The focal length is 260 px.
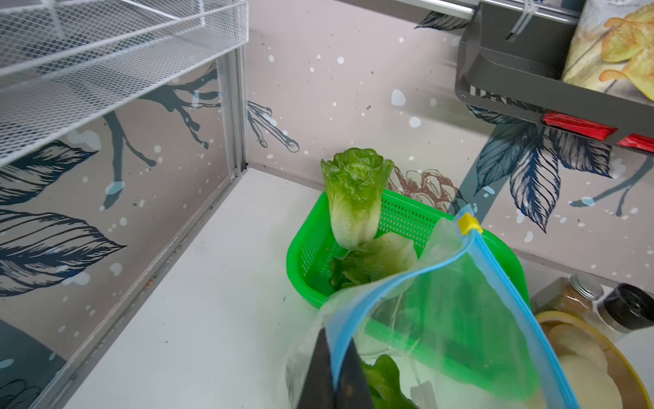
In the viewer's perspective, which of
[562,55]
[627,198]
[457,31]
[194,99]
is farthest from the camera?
[627,198]

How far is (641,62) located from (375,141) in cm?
39.8

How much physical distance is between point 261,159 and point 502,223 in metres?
0.628

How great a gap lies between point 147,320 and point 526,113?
605 millimetres

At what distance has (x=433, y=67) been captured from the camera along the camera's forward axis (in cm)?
47.7

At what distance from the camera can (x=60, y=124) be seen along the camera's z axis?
0.654 ft

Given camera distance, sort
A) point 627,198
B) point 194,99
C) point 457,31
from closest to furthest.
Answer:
point 457,31, point 194,99, point 627,198

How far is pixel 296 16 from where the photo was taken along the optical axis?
475 mm

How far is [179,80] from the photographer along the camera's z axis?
445 mm

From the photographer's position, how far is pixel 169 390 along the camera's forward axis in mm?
366

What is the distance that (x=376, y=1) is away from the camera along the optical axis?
1.416 ft

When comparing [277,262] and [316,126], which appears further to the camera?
[316,126]

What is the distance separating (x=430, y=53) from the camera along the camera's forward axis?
464 mm

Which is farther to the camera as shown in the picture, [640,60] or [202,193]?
[202,193]

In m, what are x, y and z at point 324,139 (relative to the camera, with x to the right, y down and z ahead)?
(-0.005, -0.148, 0.627)

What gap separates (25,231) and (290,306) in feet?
1.137

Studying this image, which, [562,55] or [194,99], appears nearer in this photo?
[562,55]

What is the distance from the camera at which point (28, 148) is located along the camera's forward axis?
180 millimetres

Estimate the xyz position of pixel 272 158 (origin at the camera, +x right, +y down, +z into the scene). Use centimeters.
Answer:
(-14.4, -11.5, 69.7)

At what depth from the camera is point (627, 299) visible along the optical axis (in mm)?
426

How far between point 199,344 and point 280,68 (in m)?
0.491

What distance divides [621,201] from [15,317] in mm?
1015

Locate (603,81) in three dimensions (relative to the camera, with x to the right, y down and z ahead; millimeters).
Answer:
(325, -136, 299)
